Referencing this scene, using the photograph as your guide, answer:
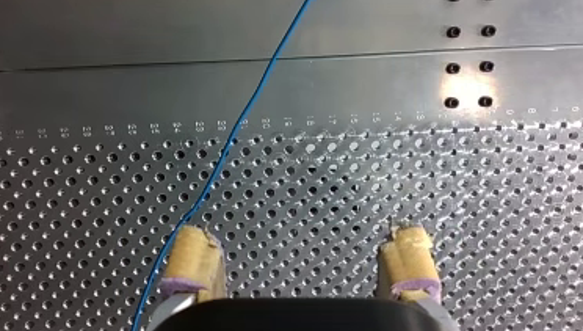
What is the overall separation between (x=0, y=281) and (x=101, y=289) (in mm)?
94

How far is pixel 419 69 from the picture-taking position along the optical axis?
1.368 ft

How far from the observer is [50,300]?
454 mm

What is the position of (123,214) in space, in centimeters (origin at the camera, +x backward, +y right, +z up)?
(-43.9, -15.6, -4.5)

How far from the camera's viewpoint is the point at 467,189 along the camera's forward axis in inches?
17.24

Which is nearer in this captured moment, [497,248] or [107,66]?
[107,66]

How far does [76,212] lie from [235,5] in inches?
9.33

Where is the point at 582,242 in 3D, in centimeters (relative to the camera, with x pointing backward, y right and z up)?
(-45.0, 27.8, -7.4)

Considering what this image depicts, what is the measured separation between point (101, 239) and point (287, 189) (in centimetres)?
18.1

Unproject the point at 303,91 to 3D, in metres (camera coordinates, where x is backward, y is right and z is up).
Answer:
(-0.420, 0.010, 0.065)

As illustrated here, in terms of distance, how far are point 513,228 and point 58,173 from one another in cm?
42.5

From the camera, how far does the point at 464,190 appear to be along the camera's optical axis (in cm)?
43.8

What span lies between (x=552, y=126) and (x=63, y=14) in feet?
1.442

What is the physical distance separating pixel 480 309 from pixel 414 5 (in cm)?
29.5

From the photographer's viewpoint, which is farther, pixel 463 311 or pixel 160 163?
pixel 463 311

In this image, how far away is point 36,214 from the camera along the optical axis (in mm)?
438

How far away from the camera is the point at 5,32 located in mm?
408

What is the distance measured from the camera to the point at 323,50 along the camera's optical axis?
413 millimetres

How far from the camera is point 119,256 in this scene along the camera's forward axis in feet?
1.466

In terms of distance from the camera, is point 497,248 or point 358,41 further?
point 497,248

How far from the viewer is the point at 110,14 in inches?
15.99
